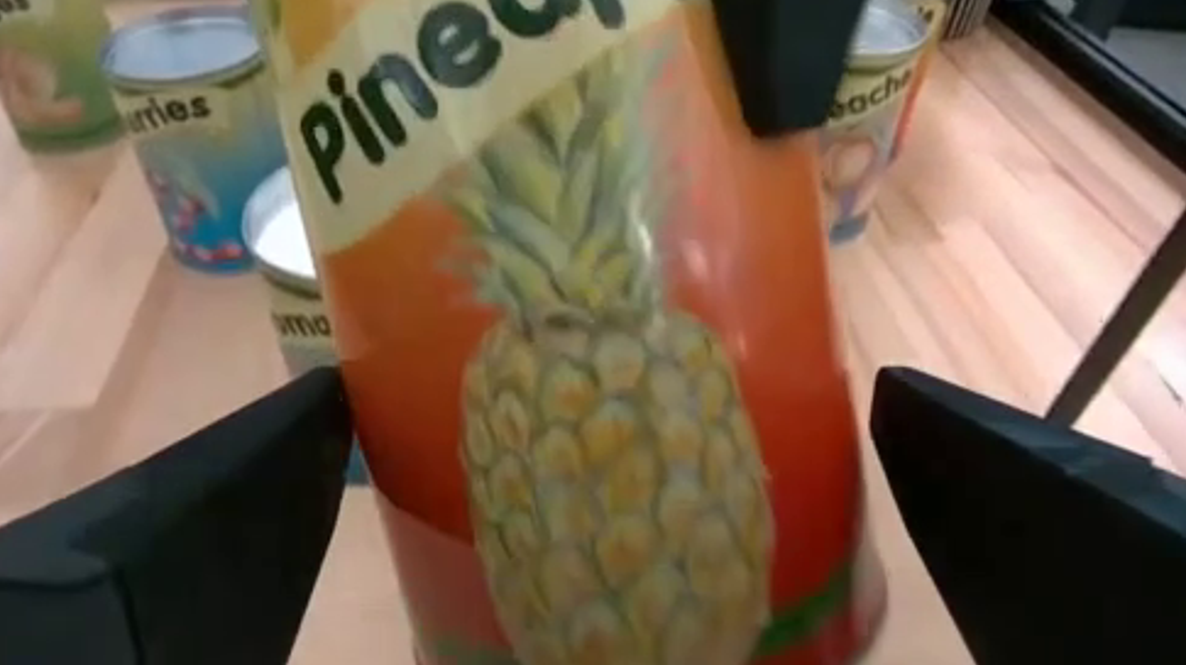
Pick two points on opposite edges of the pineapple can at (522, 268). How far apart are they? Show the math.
True span ≈ 5.6 cm
Edge pixels: (331, 318), (816, 192)
Apparent span = √((816 - 331)² + (318 - 192)²) = 501 px
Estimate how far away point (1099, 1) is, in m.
0.567
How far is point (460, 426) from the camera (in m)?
0.083
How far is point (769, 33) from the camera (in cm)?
7.7
